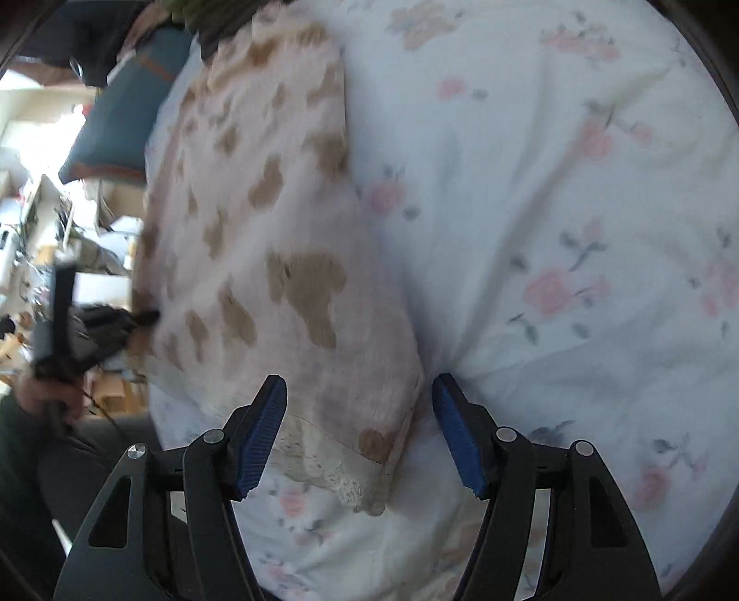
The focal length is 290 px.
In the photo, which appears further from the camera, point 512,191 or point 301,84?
point 301,84

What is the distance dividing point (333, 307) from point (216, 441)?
85 millimetres

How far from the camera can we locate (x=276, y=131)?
17.9 centimetres

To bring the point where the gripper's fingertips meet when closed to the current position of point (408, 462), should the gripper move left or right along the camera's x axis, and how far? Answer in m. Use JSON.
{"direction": "right", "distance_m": 0.023}

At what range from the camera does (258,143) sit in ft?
0.620

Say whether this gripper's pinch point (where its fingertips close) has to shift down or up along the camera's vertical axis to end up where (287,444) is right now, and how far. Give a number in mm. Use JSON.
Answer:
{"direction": "down", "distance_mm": 43}

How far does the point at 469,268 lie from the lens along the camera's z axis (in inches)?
4.42

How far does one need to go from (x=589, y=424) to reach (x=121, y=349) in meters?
0.368

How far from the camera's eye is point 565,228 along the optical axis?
0.089 meters

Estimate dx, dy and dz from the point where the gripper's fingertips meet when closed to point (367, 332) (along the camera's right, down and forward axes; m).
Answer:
(0.003, -0.025, 0.001)

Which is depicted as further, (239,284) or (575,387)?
(239,284)

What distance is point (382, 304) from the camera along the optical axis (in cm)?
13.0

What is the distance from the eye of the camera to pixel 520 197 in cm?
10.1

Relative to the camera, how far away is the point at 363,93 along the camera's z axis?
15.0 cm

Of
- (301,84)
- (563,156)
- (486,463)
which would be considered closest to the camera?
(486,463)

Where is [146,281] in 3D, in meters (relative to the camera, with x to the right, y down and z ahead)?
(-0.276, -0.034, 0.291)

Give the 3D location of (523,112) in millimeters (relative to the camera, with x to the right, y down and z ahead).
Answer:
(77, -92, 94)

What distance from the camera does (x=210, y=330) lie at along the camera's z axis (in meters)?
0.204

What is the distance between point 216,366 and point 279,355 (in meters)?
0.079

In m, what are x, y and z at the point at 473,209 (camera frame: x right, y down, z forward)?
(0.051, -0.044, 0.115)

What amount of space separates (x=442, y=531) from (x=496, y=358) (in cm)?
9.3

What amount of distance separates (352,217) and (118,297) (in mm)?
2490

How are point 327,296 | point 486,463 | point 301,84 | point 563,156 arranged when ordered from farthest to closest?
point 301,84 > point 327,296 > point 563,156 > point 486,463

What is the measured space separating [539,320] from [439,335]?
0.142ft

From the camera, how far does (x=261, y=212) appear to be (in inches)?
6.95

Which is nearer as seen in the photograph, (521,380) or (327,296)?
(521,380)

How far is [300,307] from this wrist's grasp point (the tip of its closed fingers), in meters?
0.053
